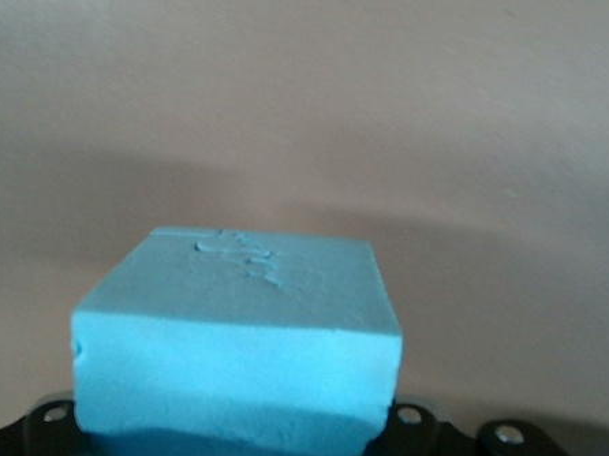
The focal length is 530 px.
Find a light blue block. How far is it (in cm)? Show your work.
Pixel: (228, 337)
Endpoints: (73, 329), (399, 356)
Span in the image = sqrt((399 - 73)**2 + (356 - 329)**2) = 327 px
Actual span ~ 6.1 cm
Distance = focal length * actual span / span in the image = 530 * 6.1 / 327 = 9.9 cm
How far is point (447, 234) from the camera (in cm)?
26.5
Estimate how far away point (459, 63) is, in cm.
24.9
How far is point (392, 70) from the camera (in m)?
0.25
